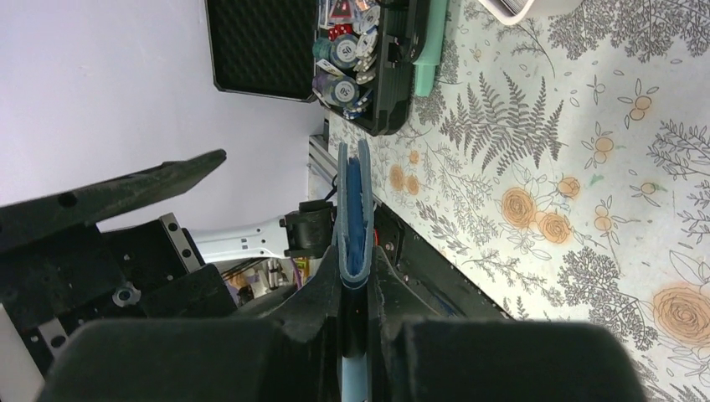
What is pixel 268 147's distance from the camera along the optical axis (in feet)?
2.689

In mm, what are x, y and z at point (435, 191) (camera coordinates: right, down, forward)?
(98, -18, 461)

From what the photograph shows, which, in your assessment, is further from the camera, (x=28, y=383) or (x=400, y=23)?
(x=400, y=23)

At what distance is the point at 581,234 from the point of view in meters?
0.298

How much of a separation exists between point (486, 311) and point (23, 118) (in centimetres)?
78.0

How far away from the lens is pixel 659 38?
230 mm

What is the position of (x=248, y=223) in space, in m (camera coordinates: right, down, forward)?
(-0.270, 0.044, 0.887)

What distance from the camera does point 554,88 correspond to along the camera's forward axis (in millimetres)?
297

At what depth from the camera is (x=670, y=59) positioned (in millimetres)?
227

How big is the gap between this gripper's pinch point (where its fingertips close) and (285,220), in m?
0.405

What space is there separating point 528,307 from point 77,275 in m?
0.366

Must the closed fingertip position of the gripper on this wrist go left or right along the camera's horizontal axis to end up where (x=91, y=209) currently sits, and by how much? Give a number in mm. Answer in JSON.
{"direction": "left", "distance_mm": 134}

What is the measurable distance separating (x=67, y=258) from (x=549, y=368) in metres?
0.238

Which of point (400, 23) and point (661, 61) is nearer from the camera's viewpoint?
point (661, 61)

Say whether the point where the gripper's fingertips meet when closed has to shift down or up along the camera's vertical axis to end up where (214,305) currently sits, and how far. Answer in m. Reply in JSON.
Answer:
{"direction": "down", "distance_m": 0.048}

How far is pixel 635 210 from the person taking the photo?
0.848 ft

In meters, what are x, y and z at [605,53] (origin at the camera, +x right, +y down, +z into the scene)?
(0.179, -0.110, 0.259)

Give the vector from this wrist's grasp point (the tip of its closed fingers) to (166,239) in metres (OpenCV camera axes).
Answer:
(-0.129, 0.005, 0.094)

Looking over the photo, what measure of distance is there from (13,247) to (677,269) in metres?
0.387

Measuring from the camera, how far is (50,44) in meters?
0.573

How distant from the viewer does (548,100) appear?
30.4 centimetres

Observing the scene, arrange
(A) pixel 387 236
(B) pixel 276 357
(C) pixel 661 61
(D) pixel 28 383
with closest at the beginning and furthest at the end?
(B) pixel 276 357 → (D) pixel 28 383 → (C) pixel 661 61 → (A) pixel 387 236

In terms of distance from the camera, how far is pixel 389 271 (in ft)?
0.355

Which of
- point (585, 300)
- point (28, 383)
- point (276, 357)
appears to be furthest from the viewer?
point (585, 300)

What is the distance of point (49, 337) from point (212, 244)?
1.194 ft

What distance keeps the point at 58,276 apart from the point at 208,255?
0.360 metres

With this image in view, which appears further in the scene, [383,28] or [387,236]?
[387,236]
